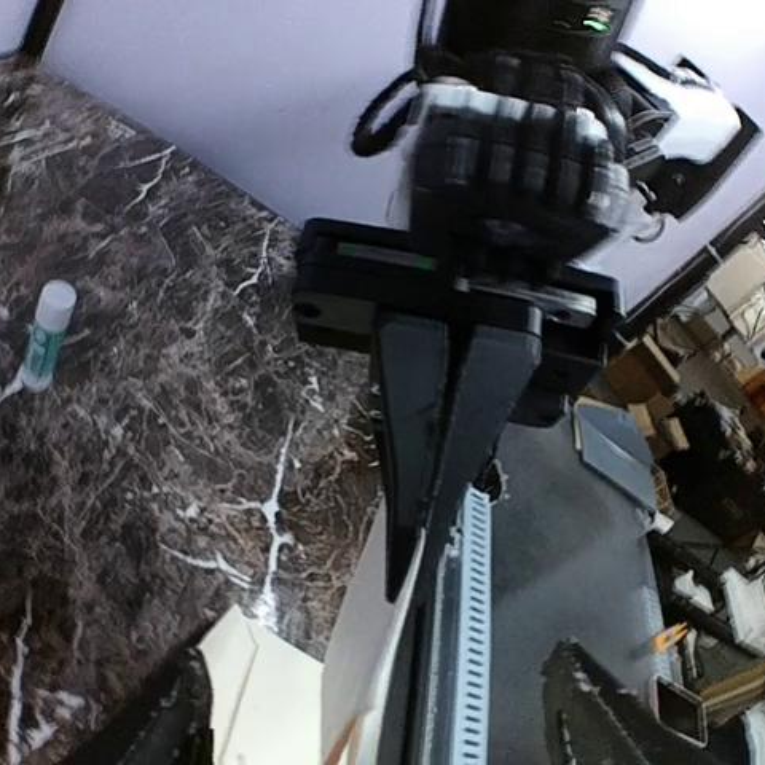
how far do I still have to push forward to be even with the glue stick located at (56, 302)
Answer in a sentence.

The fingertips would come level with the glue stick located at (56, 302) after a forward move of 23.0 cm.

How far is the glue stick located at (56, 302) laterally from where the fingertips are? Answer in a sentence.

The horizontal offset in the image from the tool tip to the glue stick located at (56, 302) is 19.6 cm to the left.

